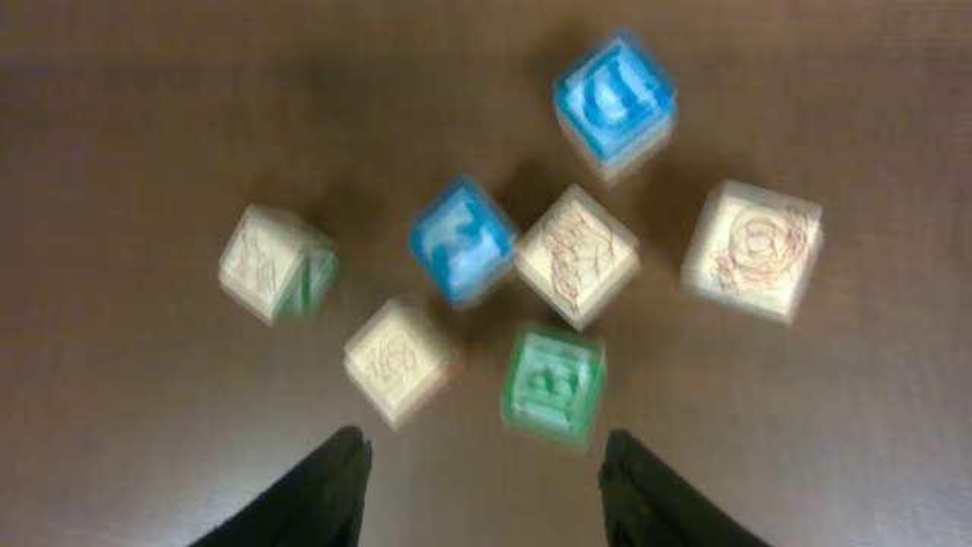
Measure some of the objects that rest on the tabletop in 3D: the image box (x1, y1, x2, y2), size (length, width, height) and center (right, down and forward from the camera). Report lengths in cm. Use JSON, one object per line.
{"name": "blue cube block", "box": [554, 30, 677, 181], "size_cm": [3.7, 3.5, 3.2], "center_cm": [4.7, -5.7, 17.9]}
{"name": "white wooden cube block", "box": [219, 205, 339, 324], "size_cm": [4.7, 3.9, 3.1], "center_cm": [-9.0, -0.6, 21.2]}

